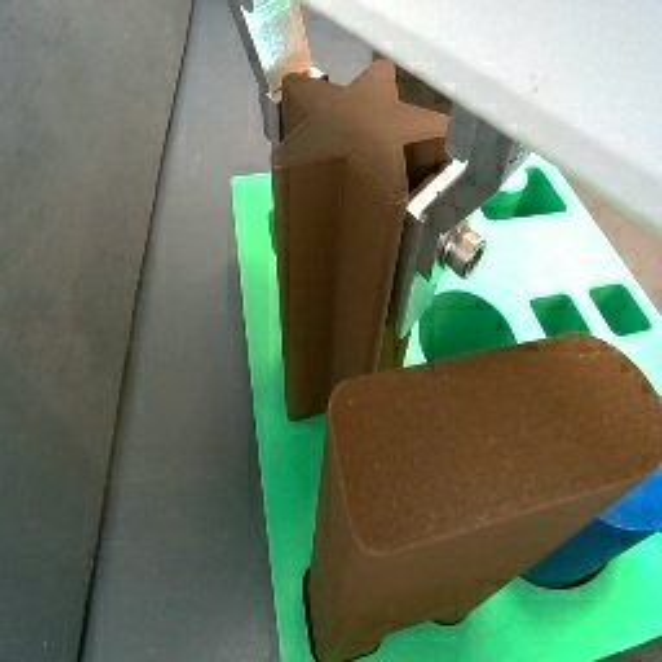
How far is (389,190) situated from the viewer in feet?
0.374

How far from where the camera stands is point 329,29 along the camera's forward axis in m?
0.482

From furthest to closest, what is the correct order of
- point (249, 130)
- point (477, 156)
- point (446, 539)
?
point (249, 130) > point (477, 156) > point (446, 539)

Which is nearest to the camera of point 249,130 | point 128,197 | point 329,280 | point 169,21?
point 329,280

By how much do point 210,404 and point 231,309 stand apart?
56 mm

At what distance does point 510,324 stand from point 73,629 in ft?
0.775

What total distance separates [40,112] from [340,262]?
0.226 m

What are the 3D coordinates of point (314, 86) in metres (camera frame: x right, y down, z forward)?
(-0.003, -0.066, 0.143)

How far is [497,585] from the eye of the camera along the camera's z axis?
0.110 m

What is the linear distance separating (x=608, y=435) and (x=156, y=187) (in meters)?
0.332

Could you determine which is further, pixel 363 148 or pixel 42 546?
pixel 42 546

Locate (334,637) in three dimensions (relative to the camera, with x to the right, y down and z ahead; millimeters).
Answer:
(3, 62, 110)

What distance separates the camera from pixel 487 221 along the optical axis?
0.837 ft

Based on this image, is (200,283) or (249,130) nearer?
(200,283)

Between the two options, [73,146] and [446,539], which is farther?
[73,146]

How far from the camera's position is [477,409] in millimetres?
73

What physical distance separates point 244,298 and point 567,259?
0.193 meters

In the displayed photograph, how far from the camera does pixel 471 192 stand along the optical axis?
0.337ft

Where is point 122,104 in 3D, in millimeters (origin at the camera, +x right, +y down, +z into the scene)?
(-157, -135, 314)

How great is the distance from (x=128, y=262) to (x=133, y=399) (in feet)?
0.241

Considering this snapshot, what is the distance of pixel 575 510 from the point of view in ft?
0.239

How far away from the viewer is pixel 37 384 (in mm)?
197

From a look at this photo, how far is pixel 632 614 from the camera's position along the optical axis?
15.4cm
